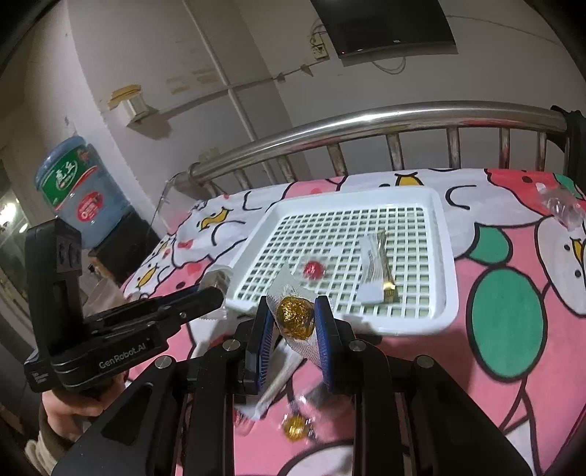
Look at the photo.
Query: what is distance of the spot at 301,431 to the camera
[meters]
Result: Depth: 0.151 m.
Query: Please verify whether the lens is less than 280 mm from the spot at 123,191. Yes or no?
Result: No
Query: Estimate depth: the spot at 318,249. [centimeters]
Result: I'd say 33.8 cm.
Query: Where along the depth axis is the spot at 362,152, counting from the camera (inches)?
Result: 55.4 in or so.
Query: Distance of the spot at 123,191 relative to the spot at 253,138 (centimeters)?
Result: About 69.9 cm apart.
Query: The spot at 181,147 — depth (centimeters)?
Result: Approximately 70.6 cm.
